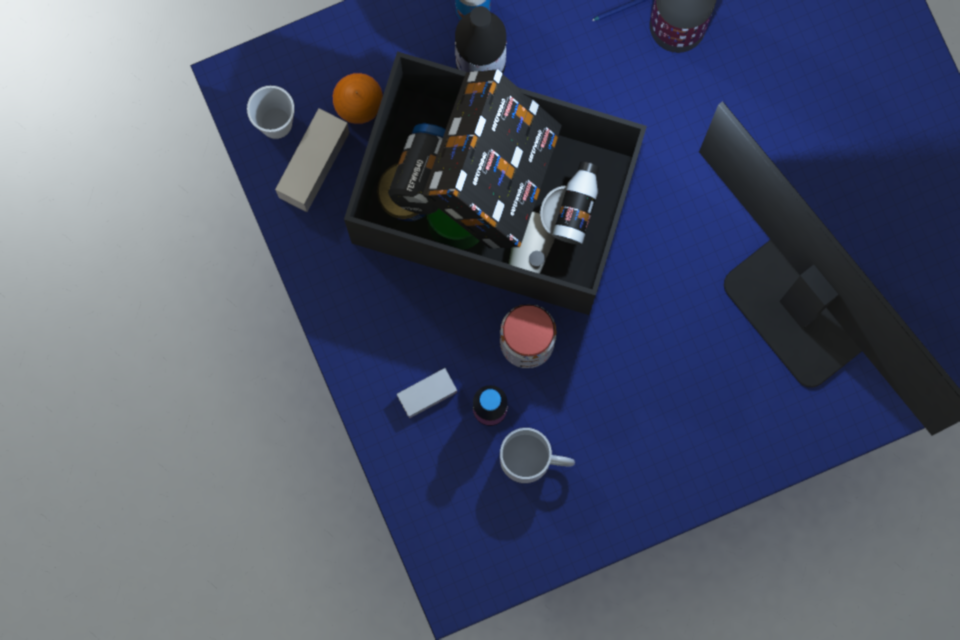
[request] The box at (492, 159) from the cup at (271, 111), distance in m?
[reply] 0.44 m
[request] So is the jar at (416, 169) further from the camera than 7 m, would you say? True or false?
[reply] False
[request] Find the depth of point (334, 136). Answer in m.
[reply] 4.00 m
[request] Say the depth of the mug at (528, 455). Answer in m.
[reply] 4.01 m
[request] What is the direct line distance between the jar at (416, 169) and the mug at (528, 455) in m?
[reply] 0.48 m
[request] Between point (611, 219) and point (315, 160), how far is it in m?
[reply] 0.46 m
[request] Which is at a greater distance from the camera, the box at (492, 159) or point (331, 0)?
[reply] Point (331, 0)
